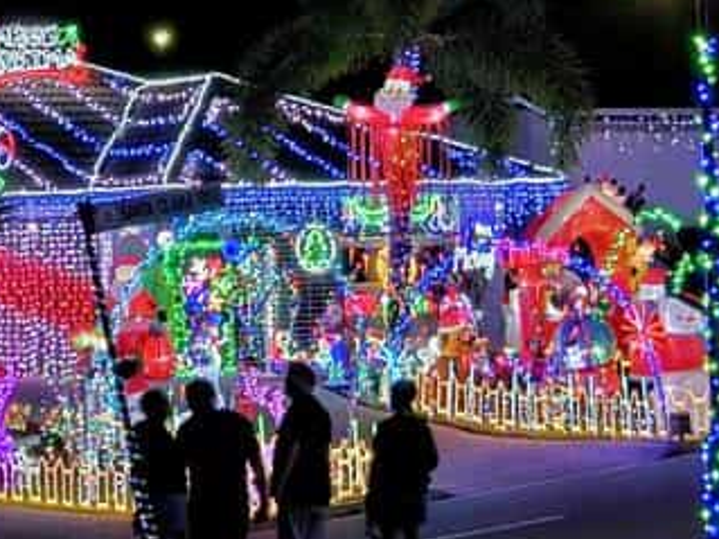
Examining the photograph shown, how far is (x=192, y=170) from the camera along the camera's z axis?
113ft

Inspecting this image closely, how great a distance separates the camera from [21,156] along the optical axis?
35498 millimetres

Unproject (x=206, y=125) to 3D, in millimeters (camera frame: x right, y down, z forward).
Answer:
(-2029, -1911, 36070)

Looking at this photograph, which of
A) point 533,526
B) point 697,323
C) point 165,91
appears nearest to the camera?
point 533,526

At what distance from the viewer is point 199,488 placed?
53.3ft

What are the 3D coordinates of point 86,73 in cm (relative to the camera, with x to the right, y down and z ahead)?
(-398, -287, 3982)

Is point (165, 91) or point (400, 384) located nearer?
point (400, 384)

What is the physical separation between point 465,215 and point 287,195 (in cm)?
309

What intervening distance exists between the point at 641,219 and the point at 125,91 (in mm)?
7973

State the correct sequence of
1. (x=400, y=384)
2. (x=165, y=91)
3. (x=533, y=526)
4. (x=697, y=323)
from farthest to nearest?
1. (x=165, y=91)
2. (x=697, y=323)
3. (x=533, y=526)
4. (x=400, y=384)

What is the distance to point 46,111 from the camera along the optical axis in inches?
1481

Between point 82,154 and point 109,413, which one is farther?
point 82,154

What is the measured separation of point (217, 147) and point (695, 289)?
25.3 ft

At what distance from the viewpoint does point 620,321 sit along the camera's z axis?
31.2 meters

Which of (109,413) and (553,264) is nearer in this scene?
(109,413)

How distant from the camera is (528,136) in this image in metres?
42.4

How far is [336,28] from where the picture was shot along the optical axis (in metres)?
32.7

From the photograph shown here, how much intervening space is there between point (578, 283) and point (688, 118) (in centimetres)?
1089

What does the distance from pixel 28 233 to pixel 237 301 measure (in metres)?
6.64

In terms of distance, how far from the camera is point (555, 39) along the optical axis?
33001 mm

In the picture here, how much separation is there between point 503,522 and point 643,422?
612 centimetres

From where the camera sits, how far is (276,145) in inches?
1390

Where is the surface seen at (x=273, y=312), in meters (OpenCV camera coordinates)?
(-1.03, 0.51, 32.72)
